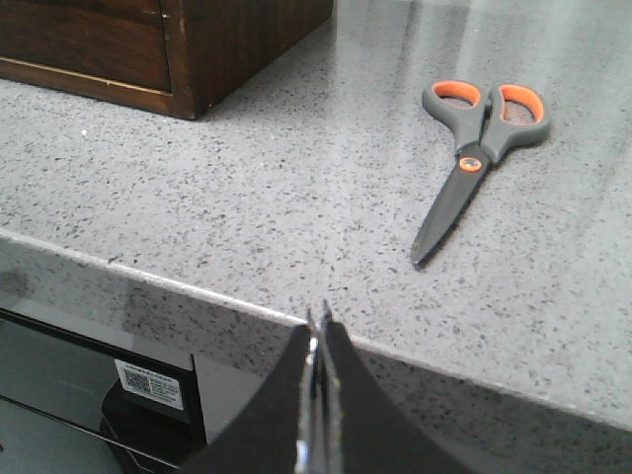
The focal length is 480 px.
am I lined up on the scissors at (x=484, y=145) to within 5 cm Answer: no
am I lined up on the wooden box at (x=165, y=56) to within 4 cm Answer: no
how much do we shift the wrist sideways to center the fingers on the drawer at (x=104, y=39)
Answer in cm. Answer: 12.0 cm to the left
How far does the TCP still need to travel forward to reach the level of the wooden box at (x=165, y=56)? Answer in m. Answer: 0.187 m
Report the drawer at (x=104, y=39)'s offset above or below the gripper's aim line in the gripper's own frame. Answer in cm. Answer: 7.3 cm up
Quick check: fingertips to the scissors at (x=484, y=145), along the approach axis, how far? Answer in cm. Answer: 17.4 cm
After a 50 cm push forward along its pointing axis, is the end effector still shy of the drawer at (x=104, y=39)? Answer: no
